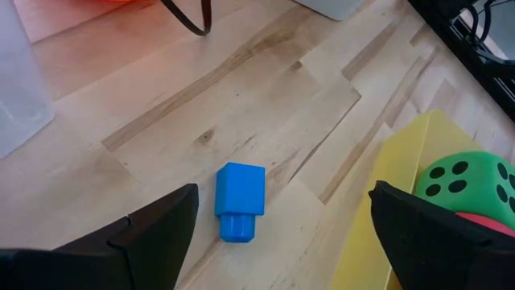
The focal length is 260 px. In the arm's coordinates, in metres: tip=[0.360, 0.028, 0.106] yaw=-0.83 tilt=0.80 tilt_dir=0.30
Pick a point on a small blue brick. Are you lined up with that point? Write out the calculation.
Small blue brick: pixel (240, 177)
Where the gripper would land, going straight down: (219, 216)
Gap right in the picture ~ 0.011 m
Gap up in the picture ~ 0.029 m
Picture right, in the arm's axes = (cos(yaw), sin(yaw)) = (cos(-0.83), sin(-0.83)) = (0.675, -0.738)
Picture up, in the arm's axes = (-sin(yaw), cos(yaw)) = (0.738, 0.675)
Move = gap right * picture right + gap up * picture up = 0.011 * (0.675, -0.738) + 0.029 * (0.738, 0.675) = (0.029, 0.011) m
Target = tip + move = (0.360, 0.028) + (0.029, 0.011) = (0.389, 0.039) m
Distance to move = sqrt(0.029**2 + 0.011**2) = 0.031 m
Lined up (within 0.02 m)? 0.031 >= 0.02, so no
